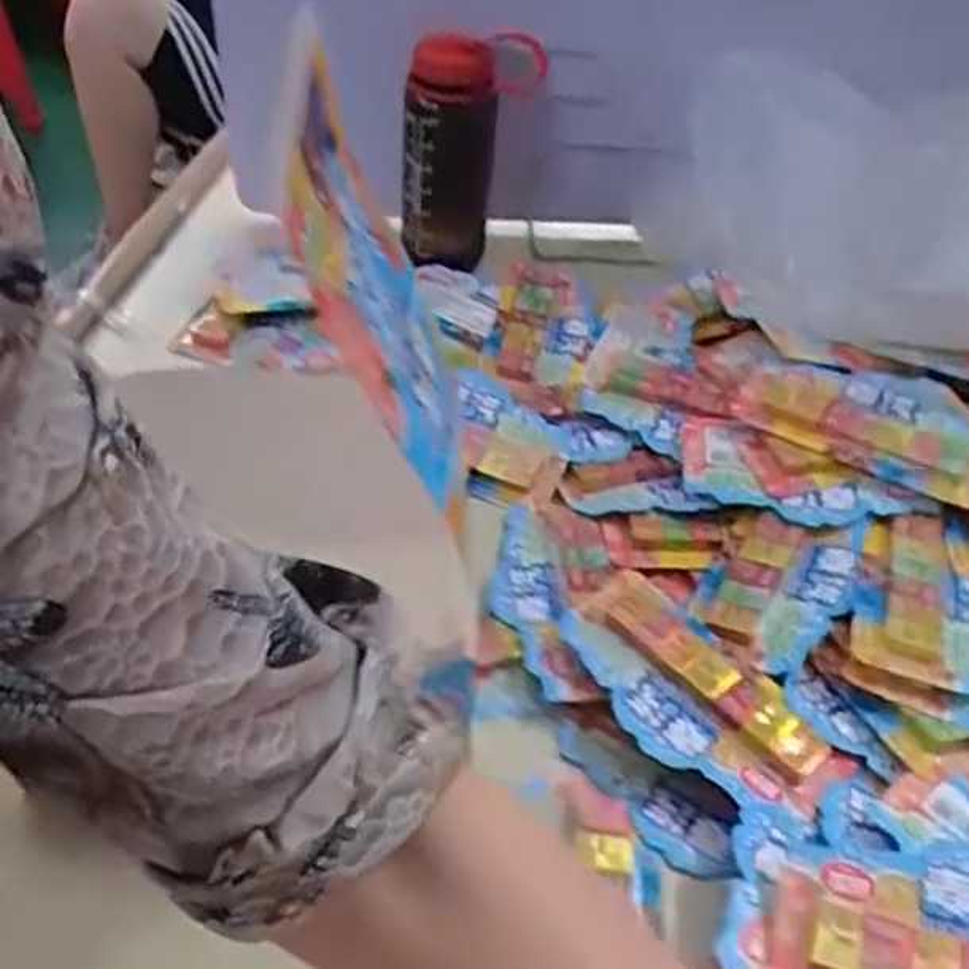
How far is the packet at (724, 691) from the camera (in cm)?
47.0
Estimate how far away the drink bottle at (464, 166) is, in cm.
71.9
